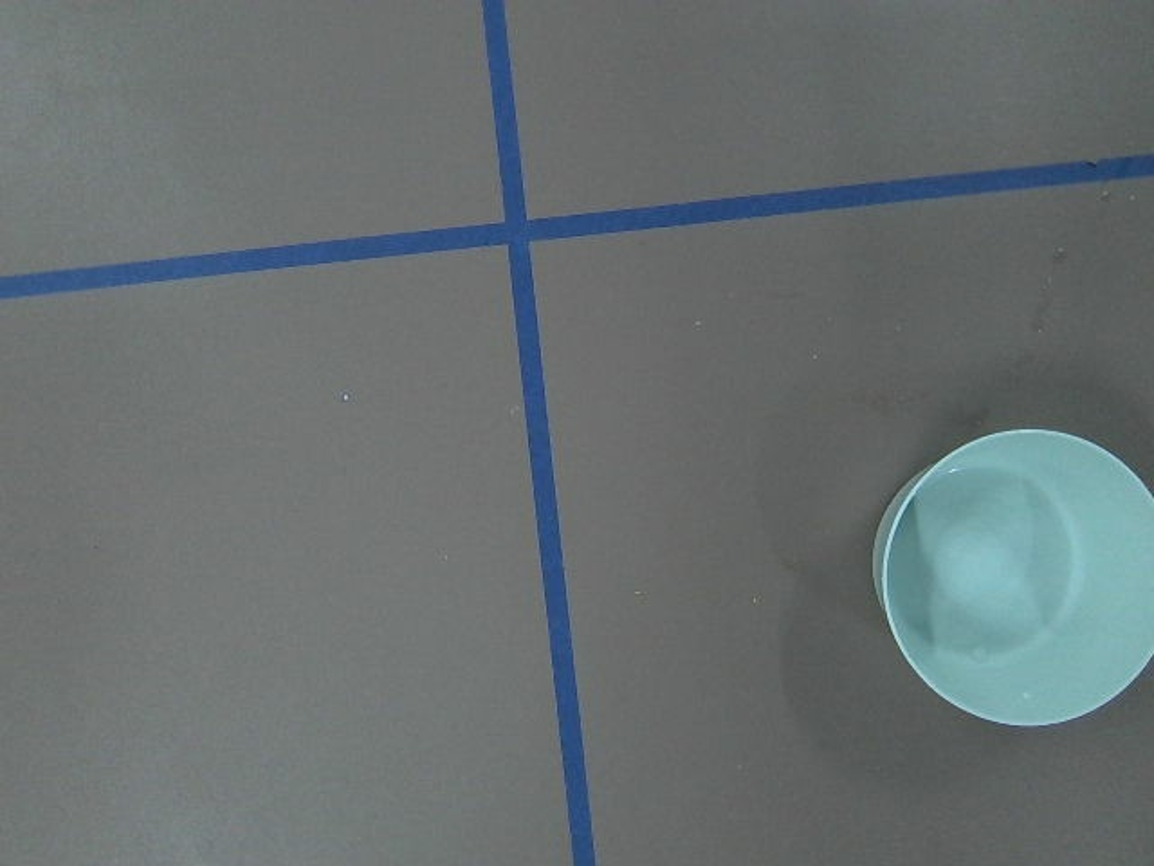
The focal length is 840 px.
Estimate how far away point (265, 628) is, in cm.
38.8
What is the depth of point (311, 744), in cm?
38.8
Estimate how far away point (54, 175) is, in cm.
38.8
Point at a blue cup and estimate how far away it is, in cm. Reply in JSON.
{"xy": [1016, 549], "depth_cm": 38.5}
